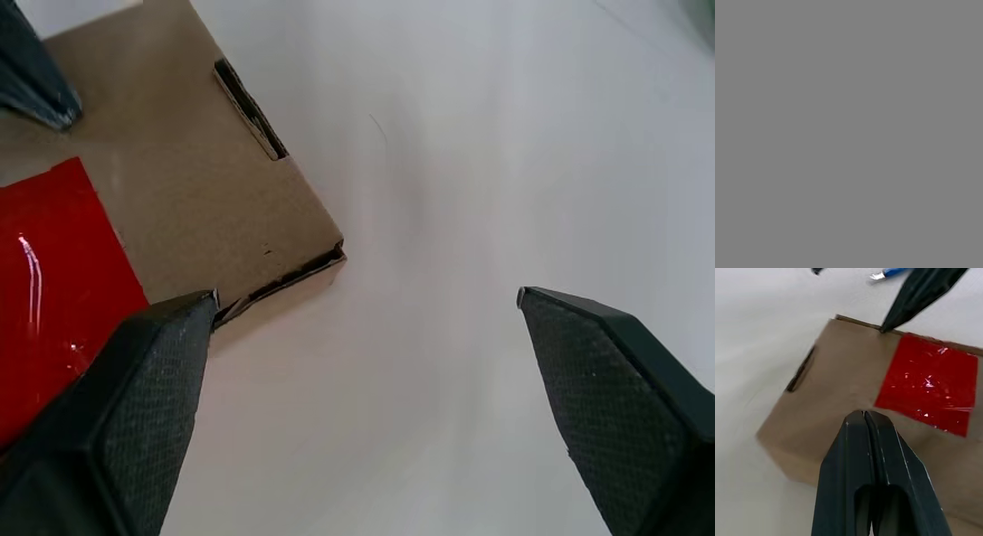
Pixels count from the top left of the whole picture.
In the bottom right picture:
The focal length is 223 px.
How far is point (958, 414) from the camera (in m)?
0.10
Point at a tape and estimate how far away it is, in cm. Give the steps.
Position in the image: (928, 382)
Edge pixels: (888, 369), (975, 398)
Size in the image = sqrt((975 - 888)^2 + (398 - 369)^2) = 92 px
Actual size: about 4.4 cm
Depth = focal length * actual size / size in the image = 223 * 4.4 / 92 = 10.7 cm
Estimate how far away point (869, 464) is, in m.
0.06
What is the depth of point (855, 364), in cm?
11.7
